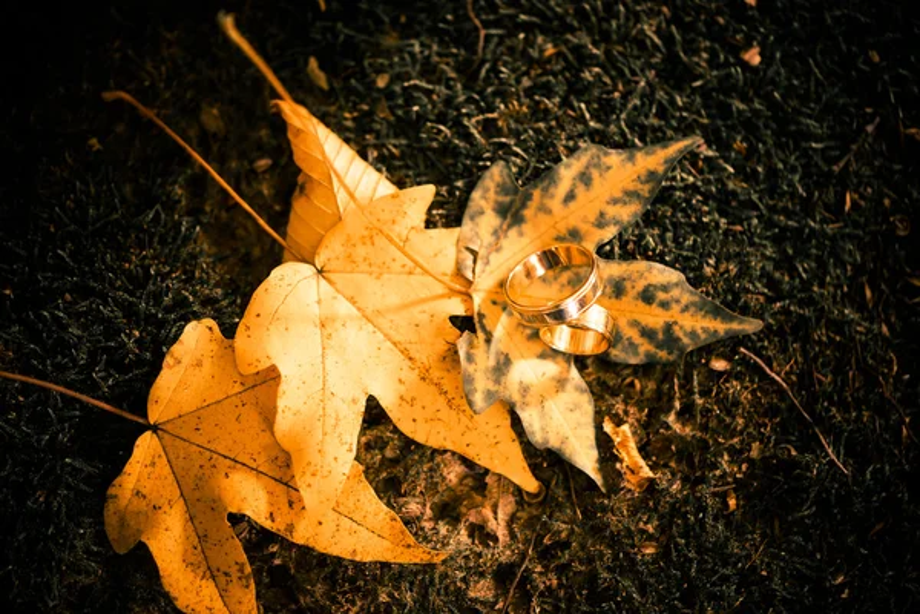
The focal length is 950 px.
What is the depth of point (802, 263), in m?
0.274
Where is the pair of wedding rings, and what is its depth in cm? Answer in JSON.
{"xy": [566, 309], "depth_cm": 22.8}
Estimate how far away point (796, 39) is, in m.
0.289
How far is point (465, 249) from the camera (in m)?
0.236
